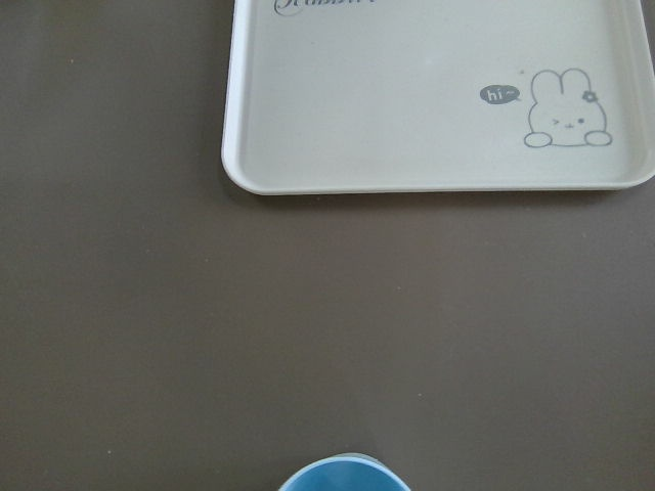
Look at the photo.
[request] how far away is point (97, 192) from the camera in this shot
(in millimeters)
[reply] 359 millimeters.
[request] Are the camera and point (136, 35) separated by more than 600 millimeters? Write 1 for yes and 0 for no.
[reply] 0
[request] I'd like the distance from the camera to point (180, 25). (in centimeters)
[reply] 39.3 centimeters.
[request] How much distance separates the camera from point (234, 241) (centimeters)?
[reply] 33.9 centimeters.
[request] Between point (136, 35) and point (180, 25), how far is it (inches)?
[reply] 1.5 inches.
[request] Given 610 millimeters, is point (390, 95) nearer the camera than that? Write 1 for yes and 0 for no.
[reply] 1
